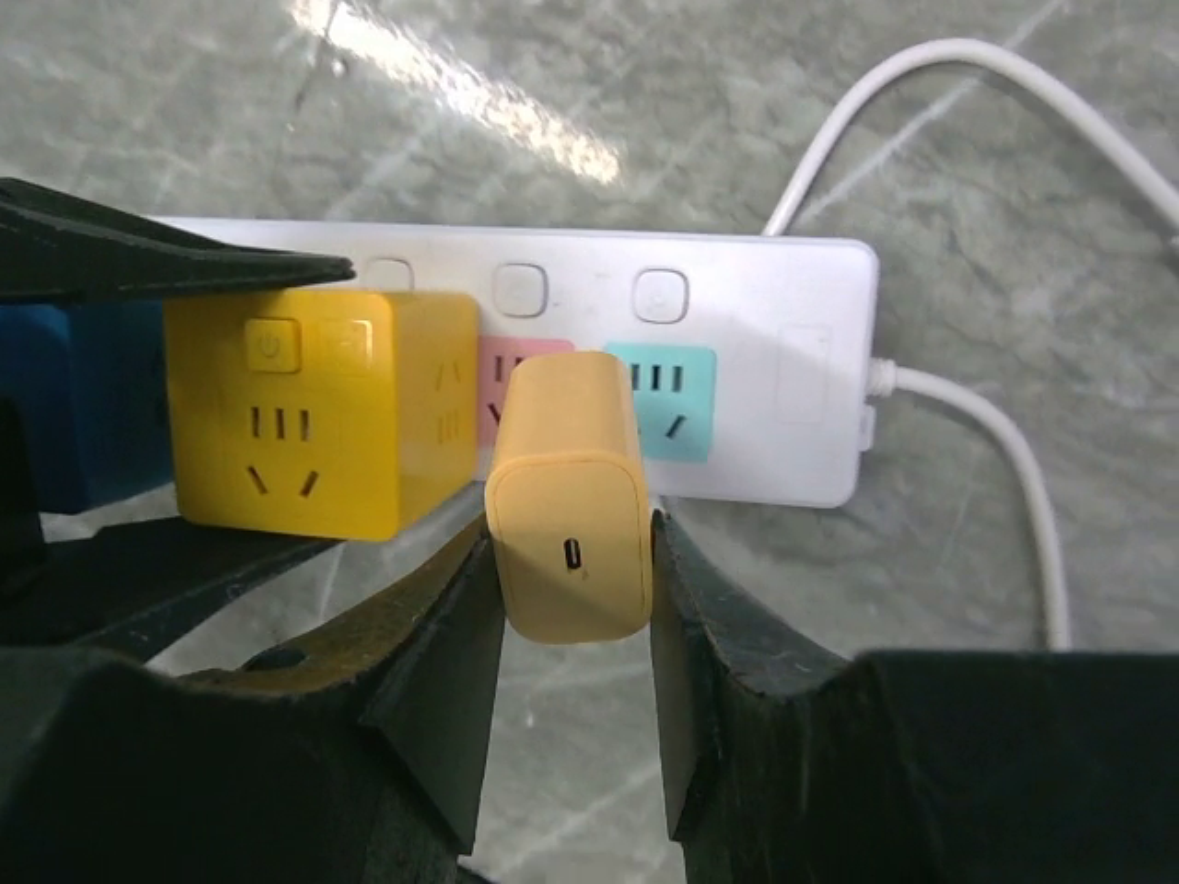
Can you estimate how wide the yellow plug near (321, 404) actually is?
2.9 in

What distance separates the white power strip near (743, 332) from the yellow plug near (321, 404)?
Close to 4.5 in.

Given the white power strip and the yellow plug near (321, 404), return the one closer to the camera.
Going with the yellow plug.

